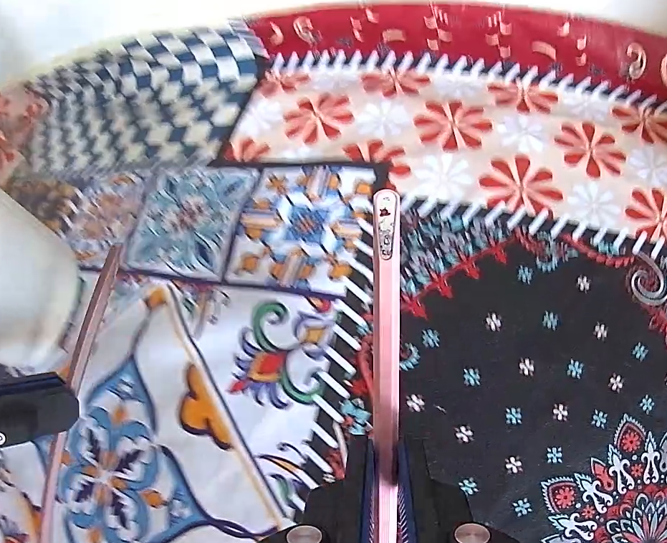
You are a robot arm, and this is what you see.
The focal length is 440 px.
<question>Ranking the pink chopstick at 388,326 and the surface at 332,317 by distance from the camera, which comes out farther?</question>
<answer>That's the surface at 332,317.</answer>
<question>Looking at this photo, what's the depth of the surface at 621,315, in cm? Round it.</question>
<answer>About 16 centimetres from the camera.</answer>
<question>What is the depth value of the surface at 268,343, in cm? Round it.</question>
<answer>Depth: 19 centimetres.</answer>
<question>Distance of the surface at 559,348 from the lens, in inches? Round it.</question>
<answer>Approximately 6 inches.</answer>
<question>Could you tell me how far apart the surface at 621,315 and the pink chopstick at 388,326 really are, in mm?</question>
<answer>They're about 111 millimetres apart.</answer>
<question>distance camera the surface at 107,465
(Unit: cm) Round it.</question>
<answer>I'd estimate 18 centimetres.</answer>
